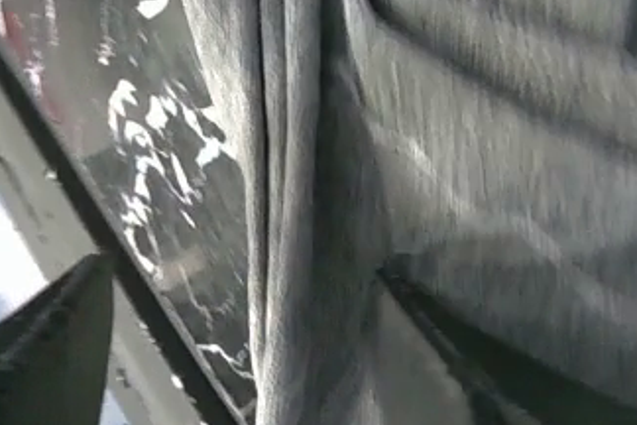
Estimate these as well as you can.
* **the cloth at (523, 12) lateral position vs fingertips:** Right: 1.5 inches.
